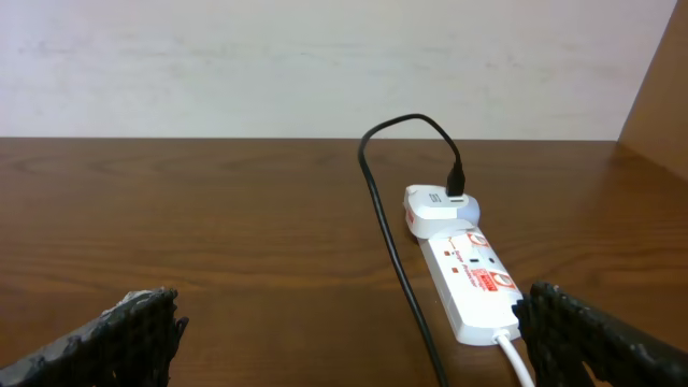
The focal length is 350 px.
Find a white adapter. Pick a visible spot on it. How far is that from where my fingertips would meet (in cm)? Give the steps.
Where the fingertips would meet: pixel (340, 320), depth ≈ 9.5 cm
White adapter: pixel (478, 291), depth ≈ 28.9 cm
Forward = object depth - fingertip depth = 28.9 - 9.5 = 19.4 cm
Right of the fingertips ≈ 11.5 cm
Down from the fingertips ≈ 4.8 cm
Total distance = √(forward² + right² + down²) = √(19.4² + 11.5² + 4.8²) = 23.1 cm
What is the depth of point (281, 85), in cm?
57.1
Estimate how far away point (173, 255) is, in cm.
35.1
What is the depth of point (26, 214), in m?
0.403
